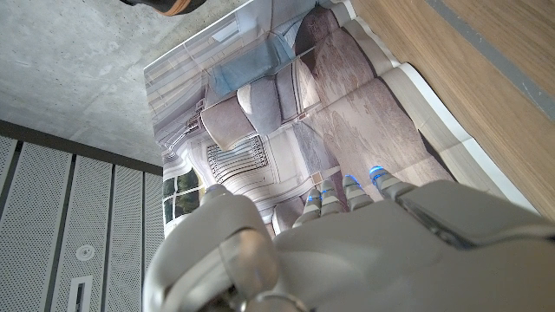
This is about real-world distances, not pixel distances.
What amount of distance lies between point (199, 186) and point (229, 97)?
322 mm

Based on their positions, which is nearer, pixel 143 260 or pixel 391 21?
pixel 391 21

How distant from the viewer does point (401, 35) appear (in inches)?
16.28

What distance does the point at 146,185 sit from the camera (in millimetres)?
1411

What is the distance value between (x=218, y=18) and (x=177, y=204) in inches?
28.94

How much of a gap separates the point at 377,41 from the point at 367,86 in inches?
5.16

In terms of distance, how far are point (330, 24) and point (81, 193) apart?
144.6 centimetres

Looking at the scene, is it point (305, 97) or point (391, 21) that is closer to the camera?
point (391, 21)

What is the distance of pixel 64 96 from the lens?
0.922 meters

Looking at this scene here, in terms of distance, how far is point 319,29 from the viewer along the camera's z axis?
2.011ft

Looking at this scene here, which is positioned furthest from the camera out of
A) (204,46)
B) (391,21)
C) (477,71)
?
(204,46)

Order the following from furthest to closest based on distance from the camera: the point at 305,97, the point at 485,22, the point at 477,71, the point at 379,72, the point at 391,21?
the point at 305,97 → the point at 379,72 → the point at 391,21 → the point at 477,71 → the point at 485,22

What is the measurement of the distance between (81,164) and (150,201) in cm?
42.6

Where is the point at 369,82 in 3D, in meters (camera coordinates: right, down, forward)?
(0.227, -0.189, 0.478)

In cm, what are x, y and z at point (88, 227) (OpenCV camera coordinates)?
(-102.1, 30.5, 103.1)

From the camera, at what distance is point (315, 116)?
0.542 m

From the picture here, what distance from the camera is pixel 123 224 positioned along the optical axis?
3.857 feet

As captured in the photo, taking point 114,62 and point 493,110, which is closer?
point 493,110

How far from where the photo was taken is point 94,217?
107.2 centimetres

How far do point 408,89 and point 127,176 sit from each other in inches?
63.54

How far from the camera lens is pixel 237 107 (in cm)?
63.9

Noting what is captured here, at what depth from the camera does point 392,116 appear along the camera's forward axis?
0.420 meters

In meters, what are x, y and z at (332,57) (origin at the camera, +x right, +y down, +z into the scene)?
(0.151, -0.277, 0.535)
